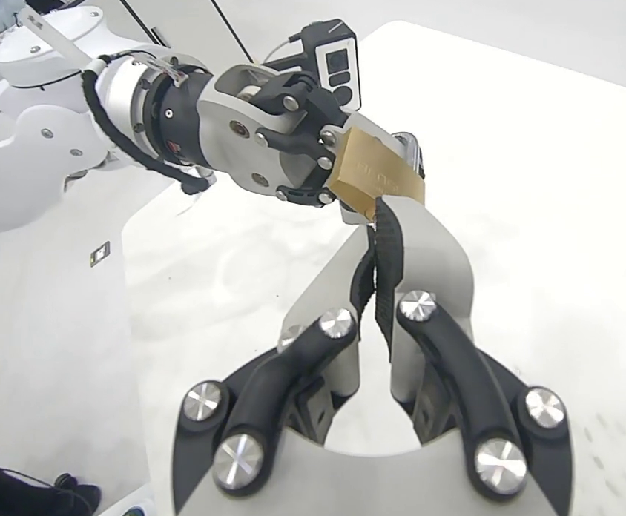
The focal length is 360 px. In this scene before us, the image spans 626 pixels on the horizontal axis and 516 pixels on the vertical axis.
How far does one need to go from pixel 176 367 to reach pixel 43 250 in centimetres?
259.9

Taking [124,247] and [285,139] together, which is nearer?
[285,139]

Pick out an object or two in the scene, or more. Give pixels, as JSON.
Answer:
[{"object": "brass padlock", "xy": [372, 169]}]

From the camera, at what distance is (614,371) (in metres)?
0.208

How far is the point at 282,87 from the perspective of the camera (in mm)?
175

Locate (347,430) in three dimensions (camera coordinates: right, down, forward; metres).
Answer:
(0.028, 0.132, 0.282)

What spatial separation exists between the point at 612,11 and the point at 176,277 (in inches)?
80.14

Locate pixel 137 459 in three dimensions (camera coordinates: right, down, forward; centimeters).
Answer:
(-56.7, 65.2, 124.1)

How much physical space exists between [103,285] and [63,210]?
119.5 centimetres

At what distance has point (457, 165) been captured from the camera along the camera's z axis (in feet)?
1.172

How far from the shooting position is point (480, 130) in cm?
36.6

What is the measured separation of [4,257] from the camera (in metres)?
2.710

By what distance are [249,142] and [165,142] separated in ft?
0.237

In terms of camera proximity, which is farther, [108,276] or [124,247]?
[108,276]

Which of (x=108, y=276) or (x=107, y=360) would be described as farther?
(x=108, y=276)

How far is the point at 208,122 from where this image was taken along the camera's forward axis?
0.195m

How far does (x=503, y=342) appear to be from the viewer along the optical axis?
0.250 metres

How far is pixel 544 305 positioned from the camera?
0.249 metres
